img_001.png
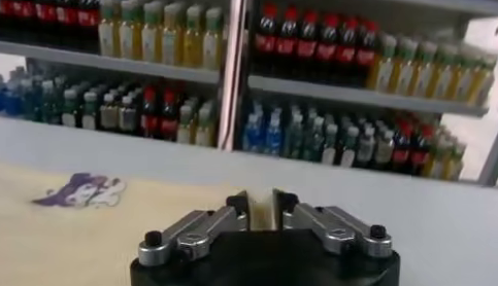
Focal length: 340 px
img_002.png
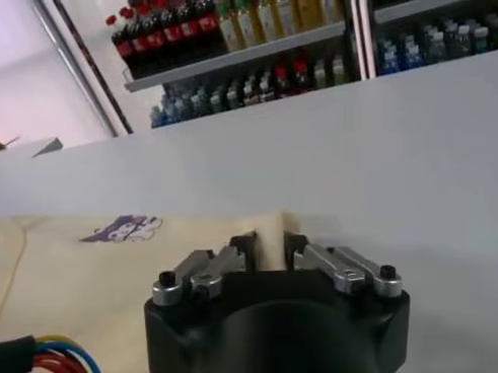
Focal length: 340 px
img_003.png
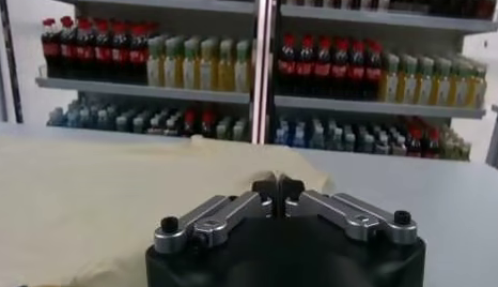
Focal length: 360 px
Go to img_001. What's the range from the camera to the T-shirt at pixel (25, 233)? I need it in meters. about 0.27 metres
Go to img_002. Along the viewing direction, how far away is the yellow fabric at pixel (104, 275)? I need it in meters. about 0.29 metres
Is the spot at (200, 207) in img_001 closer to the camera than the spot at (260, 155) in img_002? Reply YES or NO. YES
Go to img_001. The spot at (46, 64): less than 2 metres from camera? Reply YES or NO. YES
